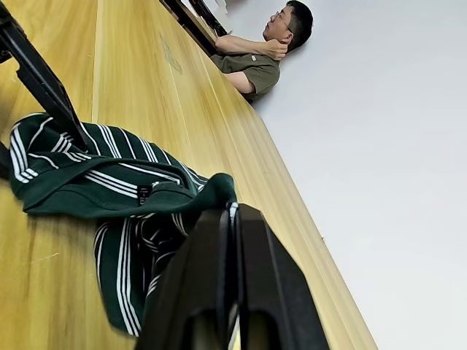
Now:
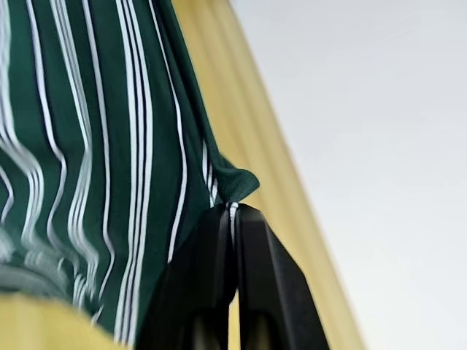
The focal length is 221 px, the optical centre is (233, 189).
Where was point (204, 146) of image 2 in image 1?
moved
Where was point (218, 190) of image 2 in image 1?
moved
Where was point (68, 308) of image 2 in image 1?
out of view
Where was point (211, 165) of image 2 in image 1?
moved
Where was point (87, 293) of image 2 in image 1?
out of view
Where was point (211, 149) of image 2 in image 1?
moved
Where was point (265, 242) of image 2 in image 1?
on the gripper
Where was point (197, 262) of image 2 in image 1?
on the gripper
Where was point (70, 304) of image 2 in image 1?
out of view
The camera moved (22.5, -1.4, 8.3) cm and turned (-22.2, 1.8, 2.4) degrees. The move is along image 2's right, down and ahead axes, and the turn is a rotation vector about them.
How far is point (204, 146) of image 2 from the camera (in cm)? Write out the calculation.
In image 1: it moved, so can't triangulate
Depth by eye: about 10.3 cm
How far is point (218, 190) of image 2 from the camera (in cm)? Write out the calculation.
In image 1: it moved, so can't triangulate
Depth by eye: about 10.0 cm
